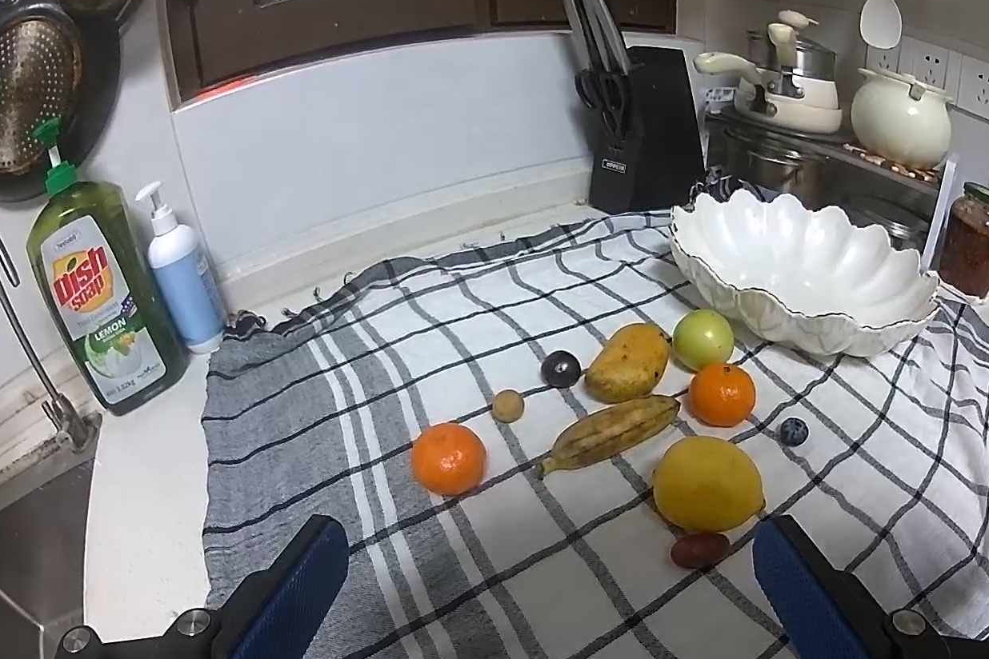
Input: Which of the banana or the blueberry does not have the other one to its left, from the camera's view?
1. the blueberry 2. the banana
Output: 2
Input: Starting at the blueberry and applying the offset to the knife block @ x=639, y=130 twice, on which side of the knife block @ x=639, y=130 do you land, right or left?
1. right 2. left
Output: 2
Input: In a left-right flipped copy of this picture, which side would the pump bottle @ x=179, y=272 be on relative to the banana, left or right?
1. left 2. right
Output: 2
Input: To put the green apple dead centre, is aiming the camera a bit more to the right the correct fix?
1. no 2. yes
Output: 2
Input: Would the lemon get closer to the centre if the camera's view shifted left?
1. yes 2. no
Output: 2
